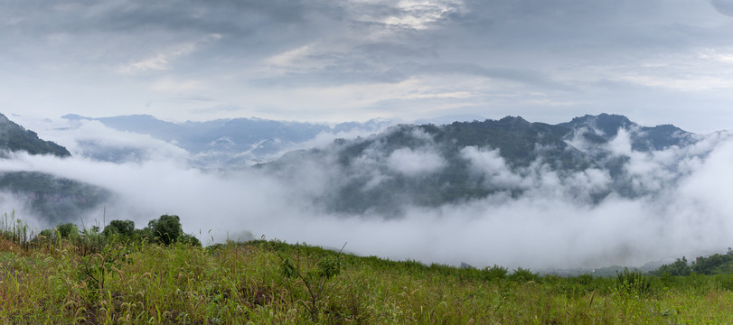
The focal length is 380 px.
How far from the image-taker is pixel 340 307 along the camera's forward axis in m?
6.84

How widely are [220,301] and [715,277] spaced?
18.7 metres

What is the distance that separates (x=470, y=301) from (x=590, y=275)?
905cm

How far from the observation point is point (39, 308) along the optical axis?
5.60 m

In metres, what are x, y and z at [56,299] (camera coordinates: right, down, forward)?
(-4.81, 2.12, 5.90)

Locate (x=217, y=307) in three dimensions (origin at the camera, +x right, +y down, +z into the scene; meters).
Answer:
(-2.33, 2.26, 5.94)

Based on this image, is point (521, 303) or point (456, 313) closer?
point (456, 313)

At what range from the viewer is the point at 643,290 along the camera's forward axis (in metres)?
12.4

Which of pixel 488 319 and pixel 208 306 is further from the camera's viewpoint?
pixel 488 319

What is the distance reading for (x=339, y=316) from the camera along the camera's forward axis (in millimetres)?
6648

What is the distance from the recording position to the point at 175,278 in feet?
24.1

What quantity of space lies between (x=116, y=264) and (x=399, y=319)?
5.02 meters

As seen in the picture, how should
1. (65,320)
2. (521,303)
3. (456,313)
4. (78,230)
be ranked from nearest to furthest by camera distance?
(65,320)
(456,313)
(521,303)
(78,230)

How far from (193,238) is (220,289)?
6.76m

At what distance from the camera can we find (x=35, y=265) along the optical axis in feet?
24.1

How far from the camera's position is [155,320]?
5457 mm

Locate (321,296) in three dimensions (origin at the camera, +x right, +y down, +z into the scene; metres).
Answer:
(-0.80, 2.39, 6.77)

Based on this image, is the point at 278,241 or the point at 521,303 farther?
the point at 278,241

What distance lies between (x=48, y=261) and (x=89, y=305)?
7.82 feet

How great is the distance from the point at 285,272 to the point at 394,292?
2.83 meters

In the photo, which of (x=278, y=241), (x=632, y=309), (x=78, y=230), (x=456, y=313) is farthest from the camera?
(x=278, y=241)

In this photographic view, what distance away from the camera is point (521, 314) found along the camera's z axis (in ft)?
27.4

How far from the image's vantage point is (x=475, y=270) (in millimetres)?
15609
